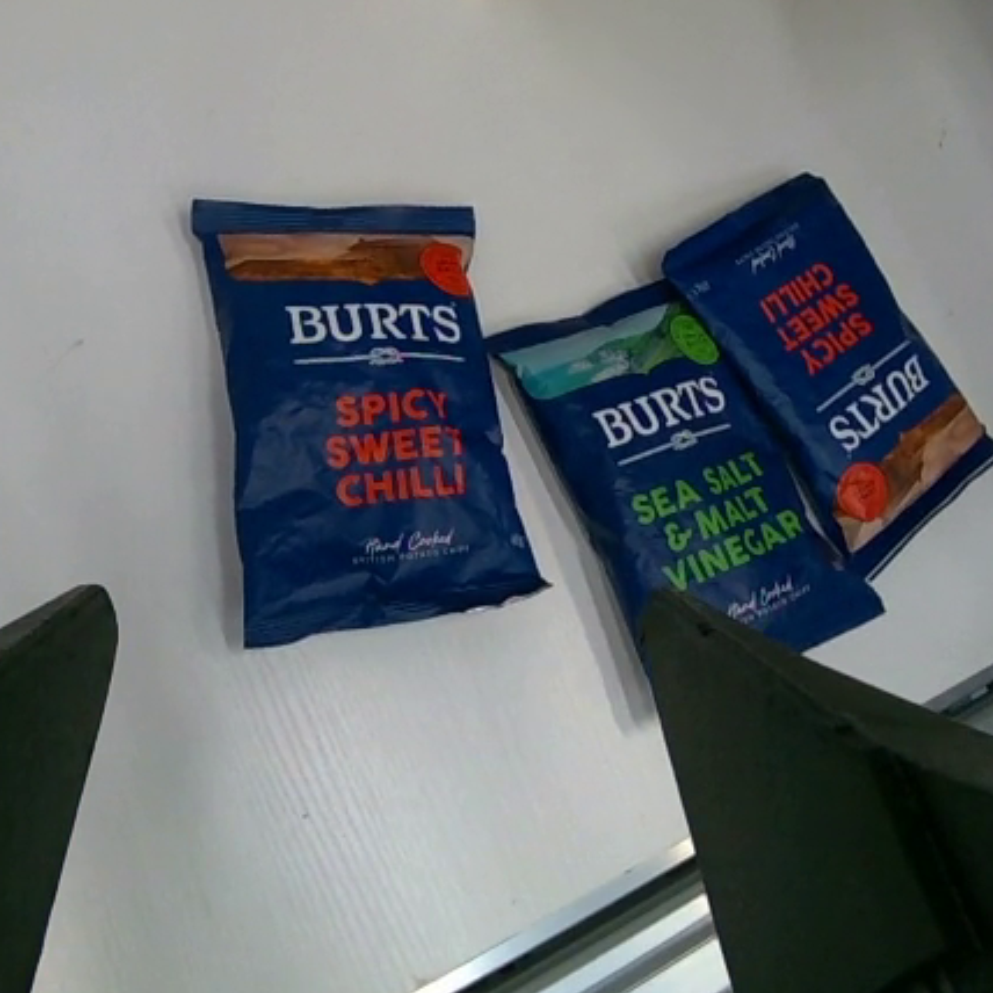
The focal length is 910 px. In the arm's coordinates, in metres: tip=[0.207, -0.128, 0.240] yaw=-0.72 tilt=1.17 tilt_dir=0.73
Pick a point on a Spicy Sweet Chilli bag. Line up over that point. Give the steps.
Spicy Sweet Chilli bag: at (365, 439)
Where the gripper would land: (225, 689)
Offset right in the picture ≈ 0.048 m
Offset up in the picture ≈ 0.102 m
Picture right, in the arm's axes = (cos(yaw), sin(yaw)) = (cos(-0.72), sin(-0.72)) = (0.752, -0.659)
Picture up, in the arm's axes = (-sin(yaw), cos(yaw)) = (0.659, 0.752)
Move = offset right × picture right + offset up × picture up = 0.048 × (0.752, -0.659) + 0.102 × (0.659, 0.752) = (0.103, 0.045) m
New position = tip + move = (0.207, -0.128) + (0.103, 0.045) = (0.310, -0.083) m
Length of the move = √(0.103² + 0.045²) = 0.112 m
Already lined up (within 0.02 m)? 0.112 ≥ 0.02, so no
